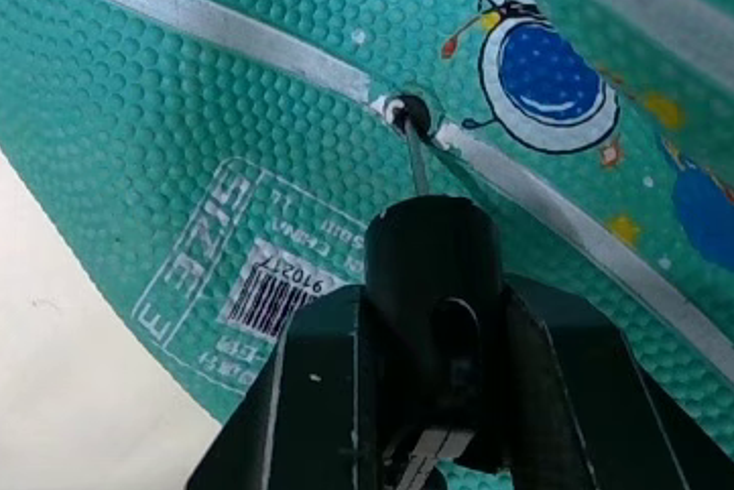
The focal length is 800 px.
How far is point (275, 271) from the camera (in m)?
0.129
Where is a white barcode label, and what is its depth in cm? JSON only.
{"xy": [277, 283], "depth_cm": 12.9}
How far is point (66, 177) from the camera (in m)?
0.128
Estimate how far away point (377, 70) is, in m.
0.115
